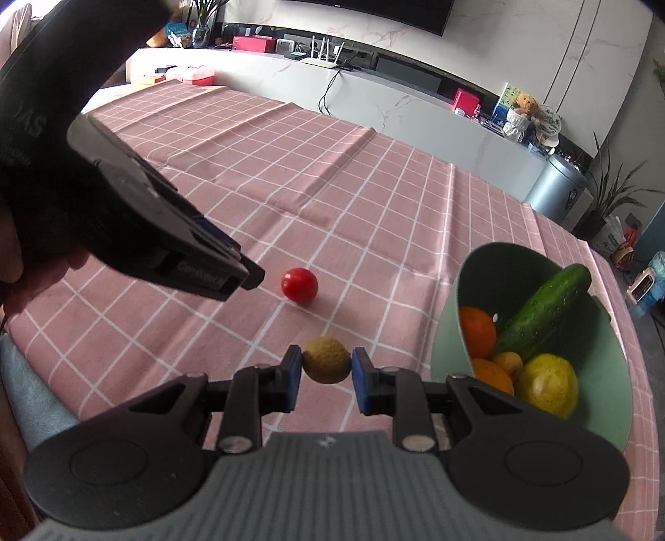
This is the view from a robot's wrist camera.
depth of the spot at pixel column 301, row 72
Roughly is fine.
Answer: 1466 millimetres
Tell me how far into the scene the small tan fruit at pixel column 325, row 365 sits, measured from the camera. Roughly is fine.
Answer: 139 millimetres
I'm checking: the spot at pixel column 259, row 312 further than 330 millimetres from the camera? Yes or no?
Answer: no
How far is the spot at pixel column 498, row 253 from me, looking through this camera? Roughly is fine.
Answer: 223 millimetres
What's the distance from my viewpoint to the spot at pixel column 570, row 182? Roughly is fine.
Answer: 1109 millimetres
distance from camera to the spot at pixel column 499, row 298? Roughly is fine.
Answer: 250 millimetres
